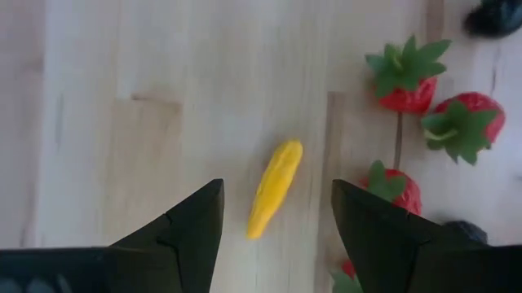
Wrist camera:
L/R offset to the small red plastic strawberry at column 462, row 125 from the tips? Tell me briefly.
Just about 3.7 inches to the right.

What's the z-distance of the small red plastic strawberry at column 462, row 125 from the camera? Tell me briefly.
About 5.4 inches from the camera.

